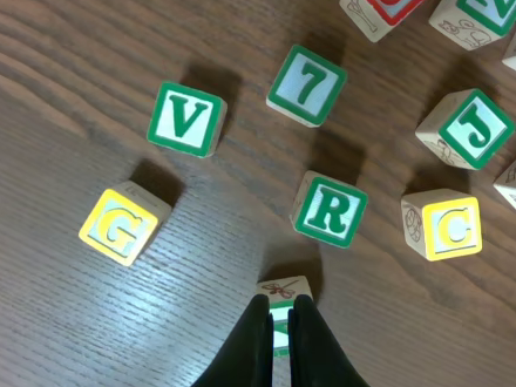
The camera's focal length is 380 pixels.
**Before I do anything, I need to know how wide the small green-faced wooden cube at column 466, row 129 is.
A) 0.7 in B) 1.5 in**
B

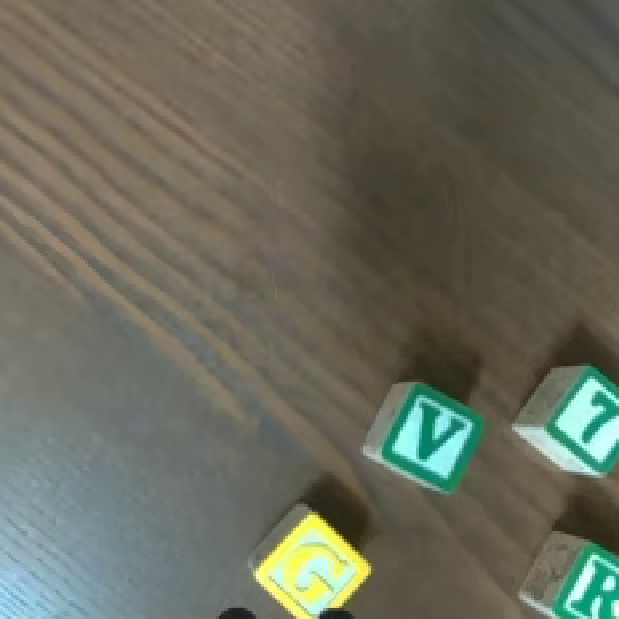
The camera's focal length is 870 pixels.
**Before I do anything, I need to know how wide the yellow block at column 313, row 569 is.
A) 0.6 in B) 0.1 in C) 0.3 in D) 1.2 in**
D

